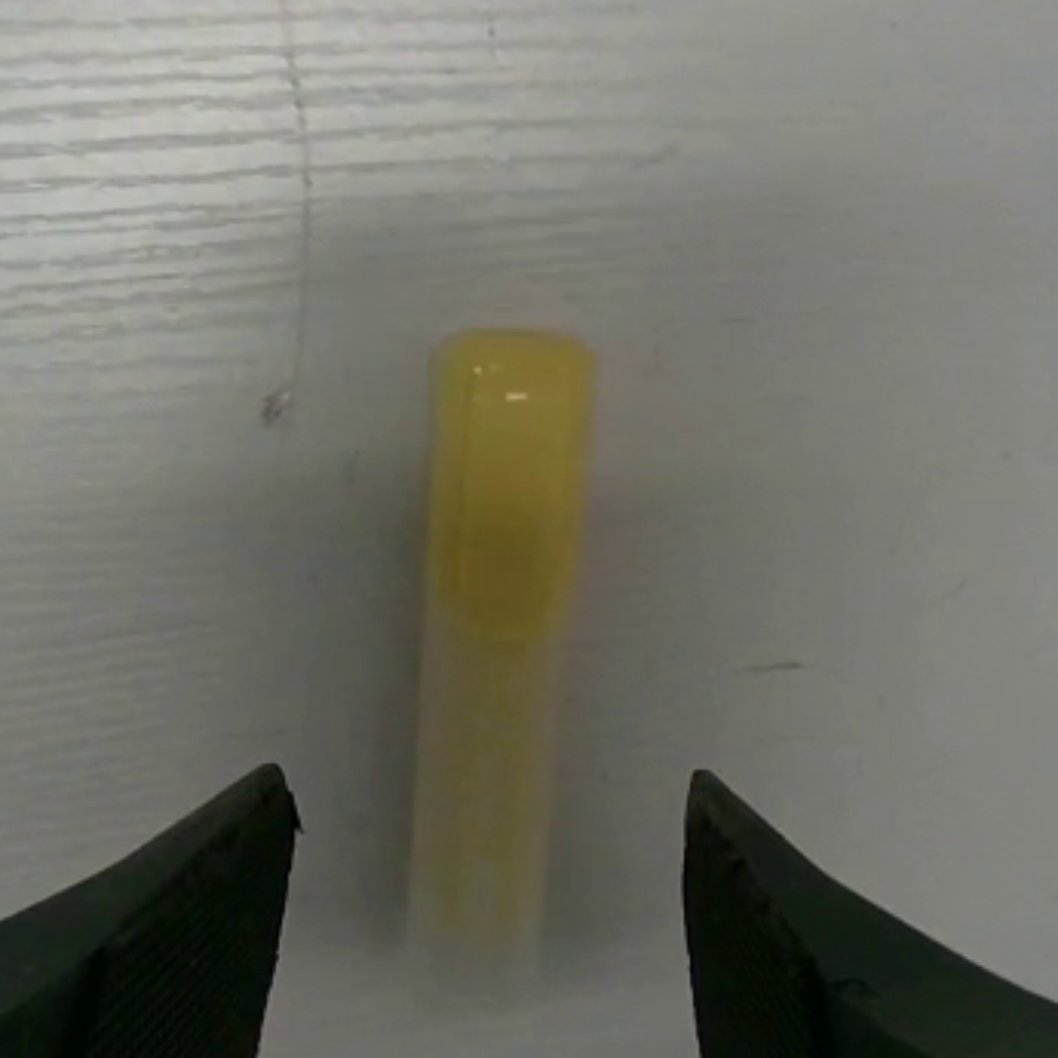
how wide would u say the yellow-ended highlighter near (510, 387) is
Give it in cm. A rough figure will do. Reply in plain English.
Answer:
Measured across, the yellow-ended highlighter near (510, 387) comes to 2 cm.
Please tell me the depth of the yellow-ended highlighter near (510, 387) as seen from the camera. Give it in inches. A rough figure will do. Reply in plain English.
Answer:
Along the camera's viewing axis, the yellow-ended highlighter near (510, 387) is 7 in out.
